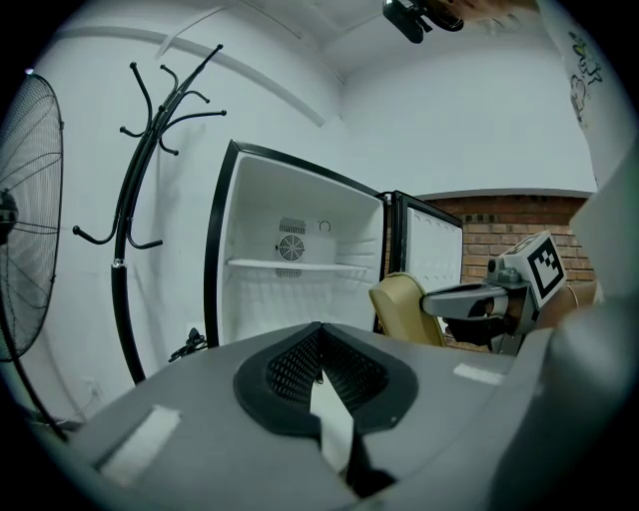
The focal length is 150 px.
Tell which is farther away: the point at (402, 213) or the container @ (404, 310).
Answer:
the point at (402, 213)
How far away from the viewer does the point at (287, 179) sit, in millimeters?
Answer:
roughly 302 mm
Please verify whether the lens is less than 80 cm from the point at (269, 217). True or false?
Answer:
true
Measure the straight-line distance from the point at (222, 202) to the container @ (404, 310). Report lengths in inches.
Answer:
roughly 12.1 in
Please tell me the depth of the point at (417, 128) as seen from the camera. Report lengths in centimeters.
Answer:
roughly 66.7 cm
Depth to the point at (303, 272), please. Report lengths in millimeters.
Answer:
roughly 502 mm
